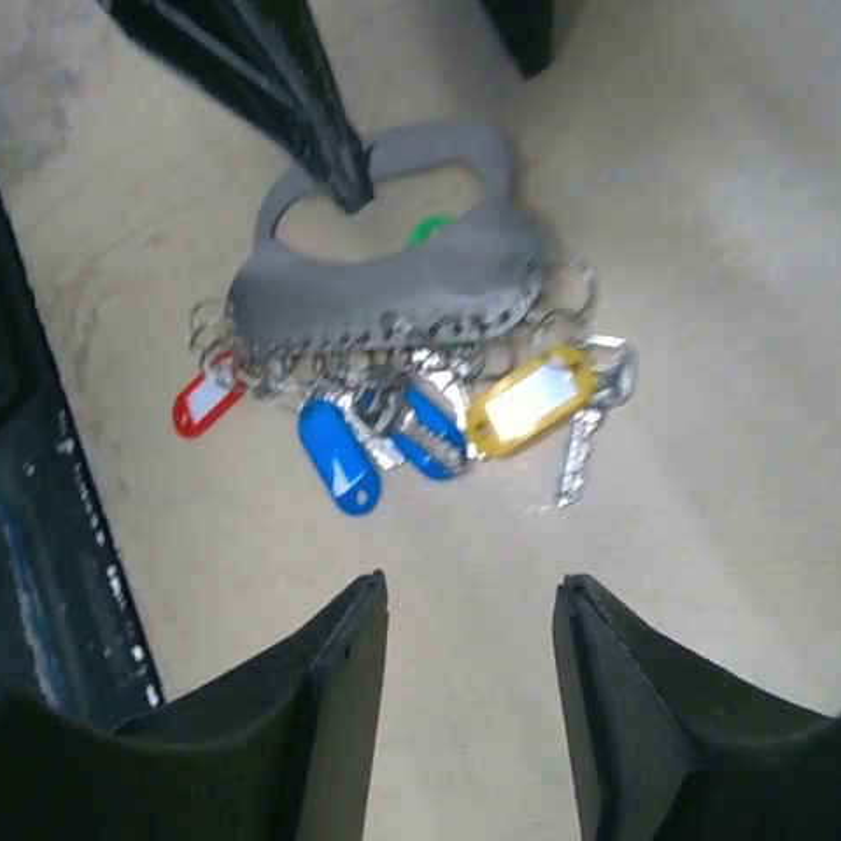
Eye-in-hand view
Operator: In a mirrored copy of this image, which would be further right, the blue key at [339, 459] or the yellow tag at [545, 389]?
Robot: the blue key
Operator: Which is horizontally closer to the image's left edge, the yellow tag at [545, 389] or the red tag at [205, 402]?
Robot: the red tag
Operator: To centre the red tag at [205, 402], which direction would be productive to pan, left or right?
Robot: left
